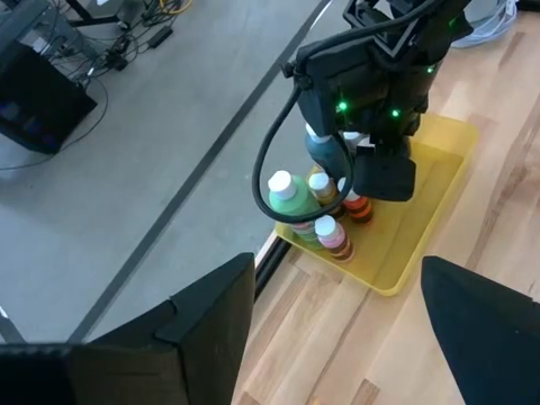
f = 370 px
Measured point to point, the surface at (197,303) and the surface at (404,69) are 273mm apart.
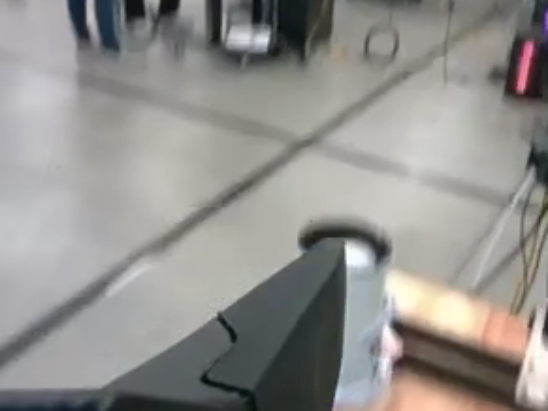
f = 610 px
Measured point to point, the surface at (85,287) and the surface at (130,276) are 149mm apart.
